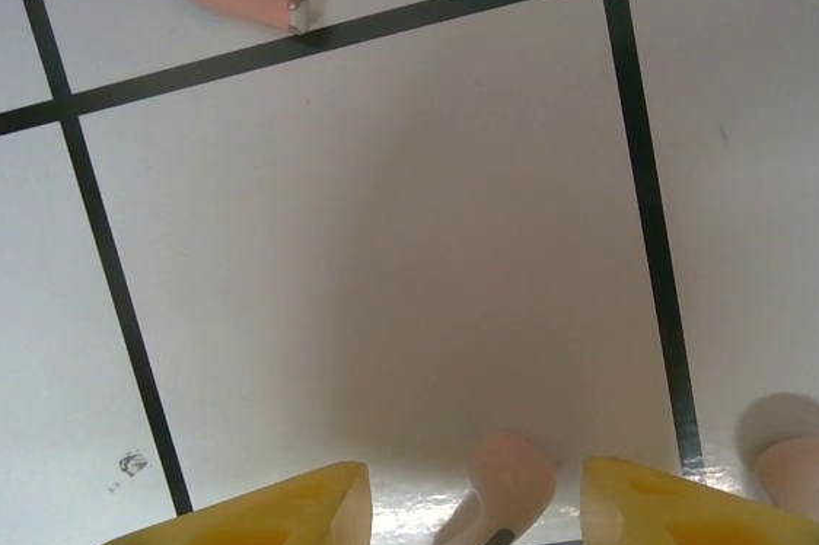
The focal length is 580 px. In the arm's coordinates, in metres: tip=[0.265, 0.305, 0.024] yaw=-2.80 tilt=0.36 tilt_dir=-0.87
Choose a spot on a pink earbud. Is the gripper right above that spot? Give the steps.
Pink earbud: at (500, 497)
Where the gripper would land: (483, 456)
Gap right in the image ≈ 0.003 m
Gap up in the image ≈ -0.005 m
Image right, in the arm's axes = (cos(yaw), sin(yaw)) = (cos(-2.80), sin(-2.80)) = (-0.942, -0.335)
Image up, in the arm's axes = (-sin(yaw), cos(yaw)) = (0.335, -0.942)
Move = gap right × image right + gap up × image up = 0.003 × (-0.942, -0.335) + (-0.005) × (0.335, -0.942) = (-0.005, 0.004) m
New position = tip + move = (0.265, 0.305) + (-0.005, 0.004) = (0.260, 0.309) m
Length of the move = √((-0.005)² + 0.004²) = 0.006 m
Lined up (within 0.02 m)? 0.006 < 0.02, so yes
